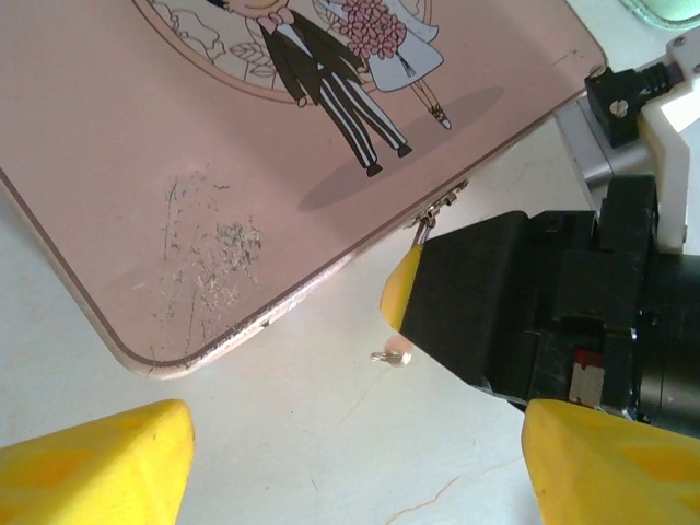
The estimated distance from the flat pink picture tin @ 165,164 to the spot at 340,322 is 0.115 m.
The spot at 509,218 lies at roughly 0.141 m from the camera.
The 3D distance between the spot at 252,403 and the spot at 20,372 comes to 0.094 m.
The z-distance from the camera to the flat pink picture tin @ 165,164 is 0.141 m.
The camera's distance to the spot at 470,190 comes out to 0.268 m.
